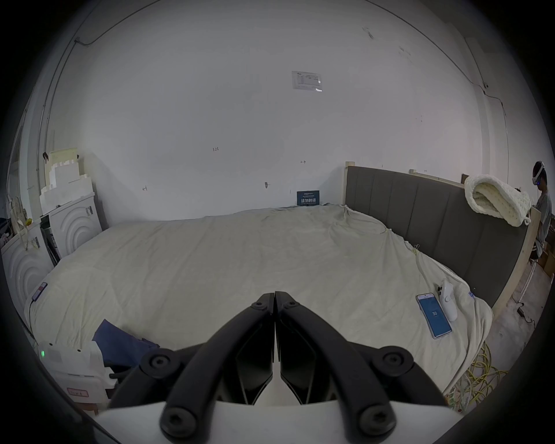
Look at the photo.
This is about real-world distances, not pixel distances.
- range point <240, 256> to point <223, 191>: 68 cm
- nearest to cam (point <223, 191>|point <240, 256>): Point <240, 256>
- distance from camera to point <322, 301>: 39 cm
